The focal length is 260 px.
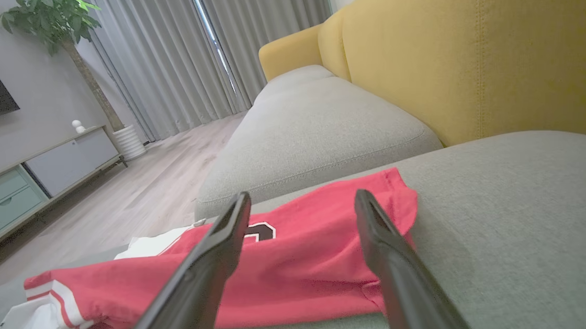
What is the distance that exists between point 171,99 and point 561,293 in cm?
399.3

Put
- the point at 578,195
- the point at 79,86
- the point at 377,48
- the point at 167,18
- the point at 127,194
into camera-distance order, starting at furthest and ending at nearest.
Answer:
the point at 167,18 > the point at 79,86 > the point at 127,194 > the point at 377,48 > the point at 578,195

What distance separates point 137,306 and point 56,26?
3.51 metres

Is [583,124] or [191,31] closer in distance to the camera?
[583,124]

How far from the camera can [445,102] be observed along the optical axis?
0.50m

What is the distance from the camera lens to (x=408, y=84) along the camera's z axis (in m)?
0.65

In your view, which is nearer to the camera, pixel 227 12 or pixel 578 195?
pixel 578 195

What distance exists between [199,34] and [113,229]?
2.71 metres

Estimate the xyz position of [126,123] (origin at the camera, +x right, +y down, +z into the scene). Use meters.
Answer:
(-2.178, -0.536, 3.419)

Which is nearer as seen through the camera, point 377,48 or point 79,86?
point 377,48

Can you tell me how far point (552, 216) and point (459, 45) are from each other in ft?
1.14

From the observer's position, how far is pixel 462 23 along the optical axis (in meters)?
0.41

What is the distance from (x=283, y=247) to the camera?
190mm

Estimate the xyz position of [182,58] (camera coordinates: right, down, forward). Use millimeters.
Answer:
(-1409, -1350, 3371)

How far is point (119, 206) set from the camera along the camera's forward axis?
1736mm

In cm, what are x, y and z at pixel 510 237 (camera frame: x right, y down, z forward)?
(16.8, 5.6, 18.7)

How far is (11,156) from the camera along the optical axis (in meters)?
2.04

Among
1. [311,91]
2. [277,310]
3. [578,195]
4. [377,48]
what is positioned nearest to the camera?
[277,310]

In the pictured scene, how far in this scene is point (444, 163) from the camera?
12.64 inches

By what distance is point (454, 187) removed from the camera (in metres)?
0.26

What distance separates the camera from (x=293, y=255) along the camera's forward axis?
0.19 metres

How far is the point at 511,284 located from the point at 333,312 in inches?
4.65

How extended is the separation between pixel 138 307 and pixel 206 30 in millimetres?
3655
